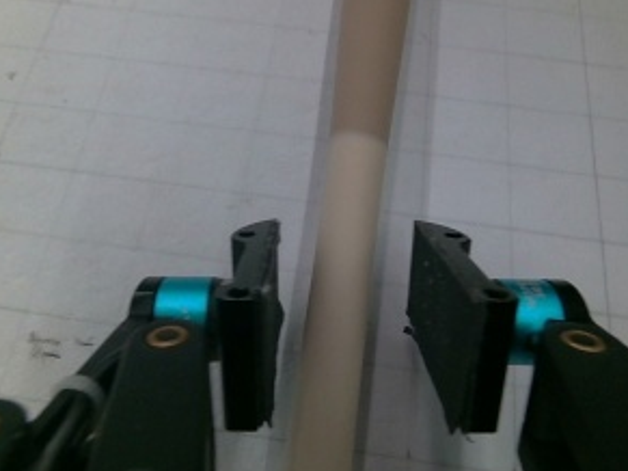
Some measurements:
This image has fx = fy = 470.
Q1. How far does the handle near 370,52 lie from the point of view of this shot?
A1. The camera depth at the handle near 370,52 is 13 centimeters.

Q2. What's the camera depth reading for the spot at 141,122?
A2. In this image, the depth of the spot at 141,122 is roughly 13 centimeters.

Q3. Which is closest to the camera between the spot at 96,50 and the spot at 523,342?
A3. Of the spot at 96,50 and the spot at 523,342, the shallower in depth is the spot at 523,342.

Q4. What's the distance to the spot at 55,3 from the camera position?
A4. From the lens, the spot at 55,3 is about 15 centimeters away.

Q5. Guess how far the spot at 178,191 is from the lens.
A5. Looking through the camera, the spot at 178,191 is about 13 centimeters away.

